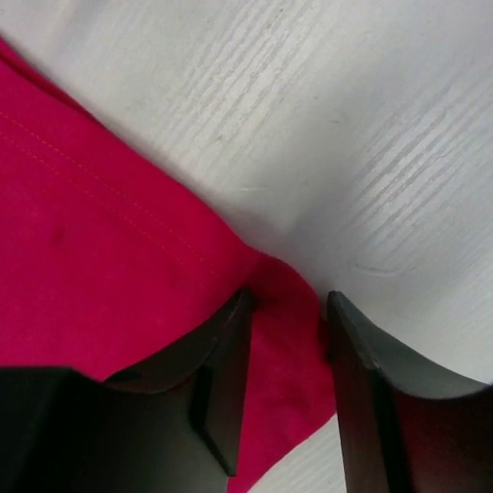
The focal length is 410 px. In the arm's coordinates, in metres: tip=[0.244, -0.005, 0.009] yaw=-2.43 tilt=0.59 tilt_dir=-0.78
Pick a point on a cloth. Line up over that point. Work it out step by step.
Cloth: at (91, 261)
Where the gripper would land: (289, 301)
Gap right in the image ≈ -0.071 m
Gap up in the image ≈ 0.015 m
Image right, in the arm's axes = (cos(yaw), sin(yaw)) = (cos(-2.43), sin(-2.43)) = (-0.757, -0.653)
Image up, in the arm's axes = (-sin(yaw), cos(yaw)) = (0.653, -0.757)
Move = gap right · image right + gap up · image up = -0.071 · (-0.757, -0.653) + 0.015 · (0.653, -0.757) = (0.064, 0.035) m
Goal = tip + move = (0.244, -0.005) + (0.064, 0.035) = (0.308, 0.030) m
Distance to move = √(0.064² + 0.035²) = 0.073 m
Lined up before moving (within 0.02 m)? 0.073 ≥ 0.02, so no
